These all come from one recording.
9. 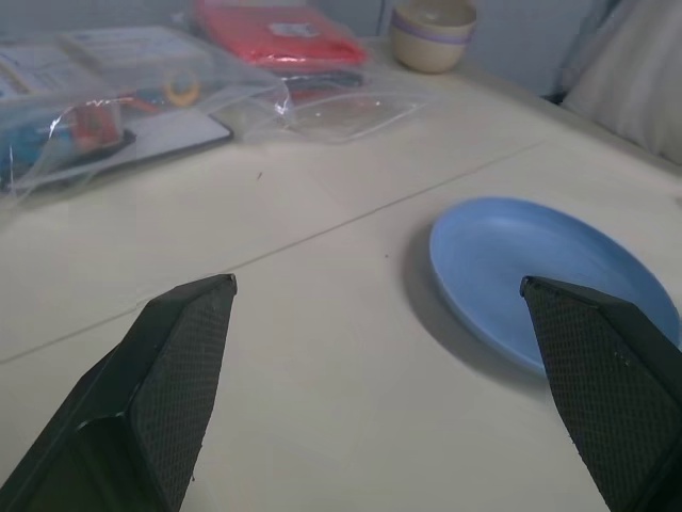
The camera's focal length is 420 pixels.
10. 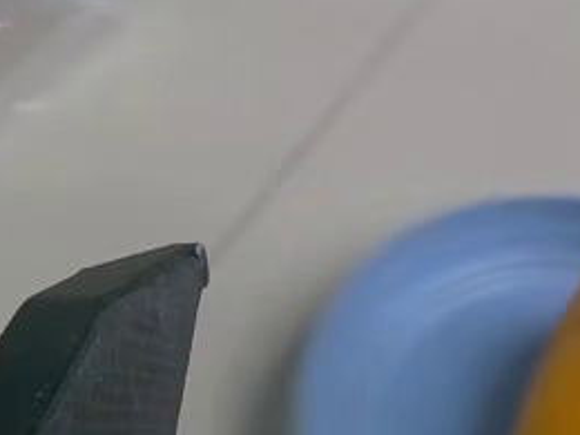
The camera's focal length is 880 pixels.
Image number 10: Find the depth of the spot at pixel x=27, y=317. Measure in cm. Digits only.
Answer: 8
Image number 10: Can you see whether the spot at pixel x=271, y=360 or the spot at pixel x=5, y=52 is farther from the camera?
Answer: spot at pixel x=5, y=52
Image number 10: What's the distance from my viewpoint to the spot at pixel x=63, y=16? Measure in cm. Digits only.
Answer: 40
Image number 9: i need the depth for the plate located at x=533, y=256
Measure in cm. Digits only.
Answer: 36
